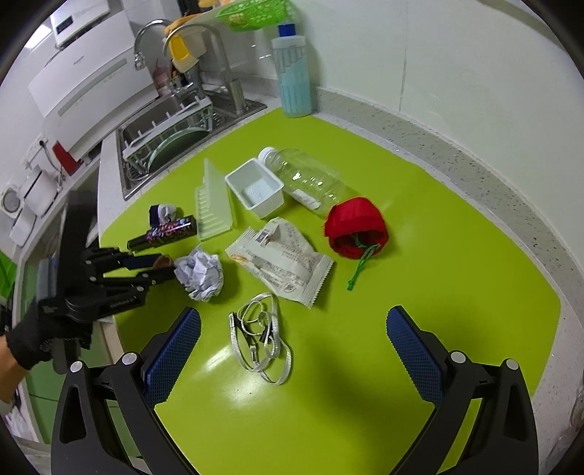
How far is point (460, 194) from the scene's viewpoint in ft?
0.891

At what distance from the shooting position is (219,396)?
0.186 m

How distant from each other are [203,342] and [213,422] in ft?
0.304

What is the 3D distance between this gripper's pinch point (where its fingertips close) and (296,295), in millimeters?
78

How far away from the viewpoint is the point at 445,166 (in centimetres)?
28.0

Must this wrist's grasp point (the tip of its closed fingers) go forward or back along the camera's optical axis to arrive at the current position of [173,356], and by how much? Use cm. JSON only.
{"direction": "back", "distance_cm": 5.4}

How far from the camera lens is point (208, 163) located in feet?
0.943

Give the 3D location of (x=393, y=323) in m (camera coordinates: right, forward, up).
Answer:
(0.049, 0.100, -0.038)

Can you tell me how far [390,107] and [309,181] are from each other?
0.712 feet

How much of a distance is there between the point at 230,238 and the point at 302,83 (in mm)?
327

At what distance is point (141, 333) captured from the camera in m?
0.228

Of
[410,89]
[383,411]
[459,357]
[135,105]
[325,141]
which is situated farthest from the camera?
[135,105]

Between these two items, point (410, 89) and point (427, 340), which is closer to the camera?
point (427, 340)

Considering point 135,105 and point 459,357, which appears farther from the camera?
point 135,105

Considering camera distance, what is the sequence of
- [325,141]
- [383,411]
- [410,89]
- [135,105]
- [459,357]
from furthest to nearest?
[135,105], [325,141], [410,89], [383,411], [459,357]

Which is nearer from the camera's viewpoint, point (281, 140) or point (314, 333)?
point (314, 333)

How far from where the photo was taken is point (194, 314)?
0.319 ft

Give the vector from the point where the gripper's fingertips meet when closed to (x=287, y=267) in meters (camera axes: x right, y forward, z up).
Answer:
(-0.008, 0.084, 0.018)

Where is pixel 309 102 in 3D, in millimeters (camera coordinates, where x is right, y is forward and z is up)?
(29, 393, 300)

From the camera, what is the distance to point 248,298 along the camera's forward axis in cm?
23.9

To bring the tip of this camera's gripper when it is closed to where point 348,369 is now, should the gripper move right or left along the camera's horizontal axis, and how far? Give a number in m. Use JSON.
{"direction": "right", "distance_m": 0.050}

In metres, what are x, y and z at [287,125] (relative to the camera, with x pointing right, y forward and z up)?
(-0.016, 0.406, 0.247)

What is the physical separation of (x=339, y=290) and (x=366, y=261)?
0.152ft

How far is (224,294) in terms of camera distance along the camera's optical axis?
0.244 meters

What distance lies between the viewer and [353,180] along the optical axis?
306 millimetres
